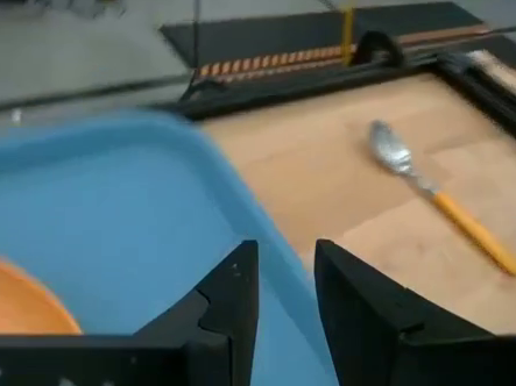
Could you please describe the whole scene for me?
Two black gripper fingers reach in from the bottom of the view, over the edge of a blue tray-like object with part of a rounded orange item on it. To the right, a spoon with a metal bowl and a yellow-orange handle lies on a light wooden surface. Behind that are a black edge and a blurry grey background.
Relative to the gripper, how far over to the left or right is the spoon near (x=437, y=199)? A rough figure will do.
Right 7 inches
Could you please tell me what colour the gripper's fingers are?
They are black.
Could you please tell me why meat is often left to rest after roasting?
Resting helps the meat hold on to its juices when it is cut.
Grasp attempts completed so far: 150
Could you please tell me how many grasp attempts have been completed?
150 grasp attempts
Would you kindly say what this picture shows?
It shows a robot gripper near a blue tray-like object, with a spoon resting on a light wooden surface beside it.
